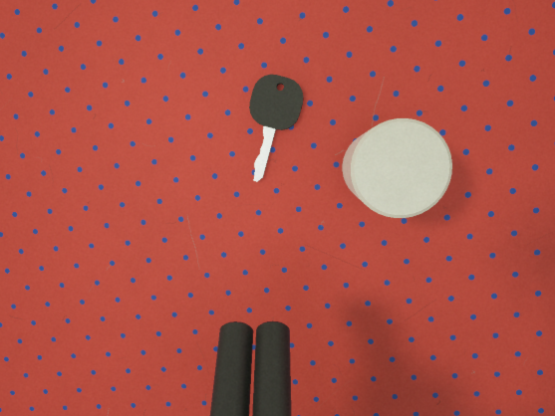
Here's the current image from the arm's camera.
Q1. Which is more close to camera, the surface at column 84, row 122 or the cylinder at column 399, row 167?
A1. the cylinder at column 399, row 167

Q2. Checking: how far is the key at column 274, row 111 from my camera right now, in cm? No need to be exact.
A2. approximately 21 centimetres

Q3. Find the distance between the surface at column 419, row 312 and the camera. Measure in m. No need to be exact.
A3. approximately 0.22 metres

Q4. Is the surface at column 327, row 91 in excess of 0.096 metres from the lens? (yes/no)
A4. yes

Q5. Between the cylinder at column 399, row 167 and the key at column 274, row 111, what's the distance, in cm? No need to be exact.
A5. approximately 8 centimetres

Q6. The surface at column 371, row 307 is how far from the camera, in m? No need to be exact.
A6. approximately 0.22 metres

